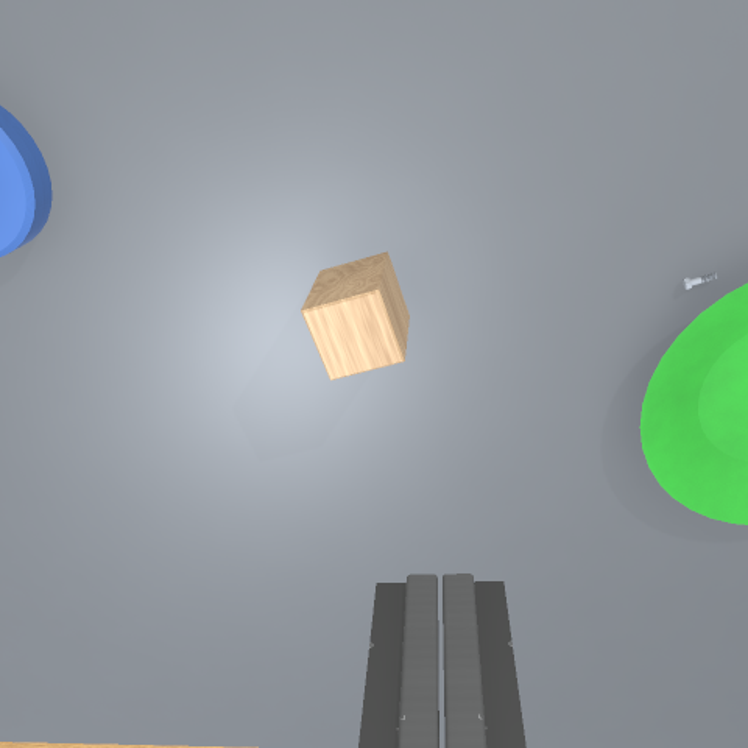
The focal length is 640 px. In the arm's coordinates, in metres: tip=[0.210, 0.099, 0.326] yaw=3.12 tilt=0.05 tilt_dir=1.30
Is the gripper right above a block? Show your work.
Block: at (357, 317)
Going straight down, the gripper lands at: (441, 233)
Offset right in the picture ≈ -0.042 m
Offset up in the picture ≈ -0.024 m
Picture right, in the arm's axes = (cos(yaw), sin(yaw)) = (cos(3.12), sin(3.12)) = (-1.000, 0.022)
Picture up, in the arm's axes = (-sin(yaw), cos(yaw)) = (-0.022, -1.000)
Move = offset right × picture right + offset up × picture up = -0.042 × (-1.000, 0.022) + (-0.024) × (-0.022, -1.000) = (0.043, 0.023) m
Goal = tip + move = (0.210, 0.099) + (0.043, 0.023) = (0.253, 0.122) m
Length of the move = √(0.043² + 0.023²) = 0.049 m
Lined up (within 0.02 m)? 0.049 ≥ 0.02, so no
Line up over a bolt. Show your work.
Bolt: at (697, 281)
Going straight down, the gripper lands at: (441, 233)
Offset right in the picture ≈ 0.148 m
Offset up in the picture ≈ -0.028 m
Picture right, in the arm's axes = (cos(yaw), sin(yaw)) = (cos(3.12), sin(3.12)) = (-1.000, 0.022)
Picture up, in the arm's axes = (-sin(yaw), cos(yaw)) = (-0.022, -1.000)
Move = offset right × picture right + offset up × picture up = 0.148 × (-1.000, 0.022) + (-0.028) × (-0.022, -1.000) = (-0.147, 0.031) m
Goal = tip + move = (0.210, 0.099) + (-0.147, 0.031) = (0.063, 0.130) m
Length of the move = √((-0.147)² + 0.031²) = 0.150 m
Already lined up (within 0.02 m)? 0.150 ≥ 0.02, so no
